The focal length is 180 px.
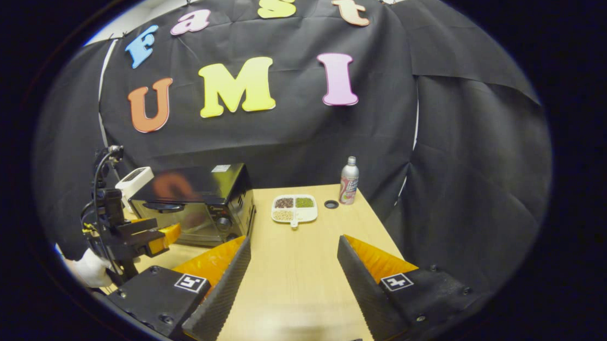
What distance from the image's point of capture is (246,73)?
0.595m

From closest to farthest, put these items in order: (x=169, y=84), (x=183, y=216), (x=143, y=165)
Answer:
(x=183, y=216)
(x=169, y=84)
(x=143, y=165)

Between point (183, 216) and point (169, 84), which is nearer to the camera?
point (183, 216)

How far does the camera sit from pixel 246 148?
73.1 cm

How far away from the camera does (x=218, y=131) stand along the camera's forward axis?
2.214 feet

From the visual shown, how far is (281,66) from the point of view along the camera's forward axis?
0.605m

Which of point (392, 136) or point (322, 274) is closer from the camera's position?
point (322, 274)

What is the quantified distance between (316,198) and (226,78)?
694 millimetres

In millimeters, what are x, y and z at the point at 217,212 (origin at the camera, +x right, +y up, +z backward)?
(-193, -109, -346)

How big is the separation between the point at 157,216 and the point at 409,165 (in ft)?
3.766

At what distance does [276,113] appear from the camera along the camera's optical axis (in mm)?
684

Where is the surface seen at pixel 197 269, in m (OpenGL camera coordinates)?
(-0.067, -0.072, -0.077)

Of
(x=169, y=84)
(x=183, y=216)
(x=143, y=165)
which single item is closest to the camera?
(x=183, y=216)

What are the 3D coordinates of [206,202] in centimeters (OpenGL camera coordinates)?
(-21.3, -8.1, -33.4)

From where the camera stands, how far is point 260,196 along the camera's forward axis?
0.709 meters

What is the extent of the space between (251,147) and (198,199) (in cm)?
43.6

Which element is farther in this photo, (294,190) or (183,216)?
(294,190)

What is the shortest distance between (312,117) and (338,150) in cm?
20.8

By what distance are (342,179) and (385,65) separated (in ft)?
2.204

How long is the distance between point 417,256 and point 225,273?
1.031 metres

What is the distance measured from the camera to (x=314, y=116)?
708 millimetres

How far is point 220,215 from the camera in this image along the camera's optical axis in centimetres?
35.0

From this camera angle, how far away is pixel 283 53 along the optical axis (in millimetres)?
577
